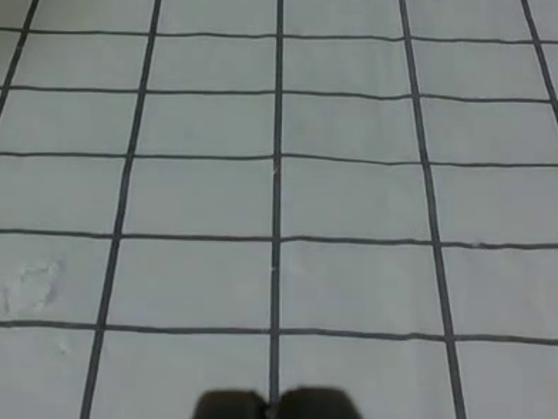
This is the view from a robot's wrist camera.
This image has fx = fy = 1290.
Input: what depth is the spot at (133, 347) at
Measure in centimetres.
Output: 33.9 cm, roughly.
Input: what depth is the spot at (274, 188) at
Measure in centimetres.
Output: 39.4 cm, roughly.
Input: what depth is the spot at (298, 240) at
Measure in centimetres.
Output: 37.5 cm, roughly.
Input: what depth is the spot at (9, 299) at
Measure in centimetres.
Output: 35.1 cm, roughly.
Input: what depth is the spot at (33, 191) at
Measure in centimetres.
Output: 39.0 cm, roughly.
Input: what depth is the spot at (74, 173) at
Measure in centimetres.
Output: 39.8 cm, roughly.
